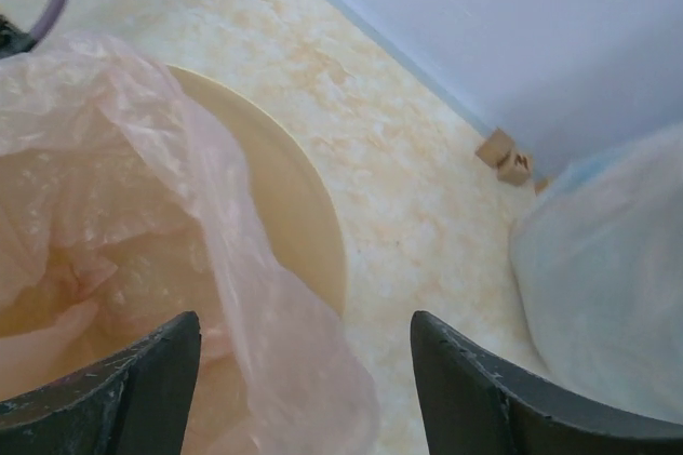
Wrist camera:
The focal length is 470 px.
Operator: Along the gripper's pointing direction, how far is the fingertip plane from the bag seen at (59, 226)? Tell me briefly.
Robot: About 13.0 cm, forward only.
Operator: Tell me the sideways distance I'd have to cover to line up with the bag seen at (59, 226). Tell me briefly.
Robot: 16.3 cm left to line up with the bag seen at (59, 226).
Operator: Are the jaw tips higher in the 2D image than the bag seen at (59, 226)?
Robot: No.
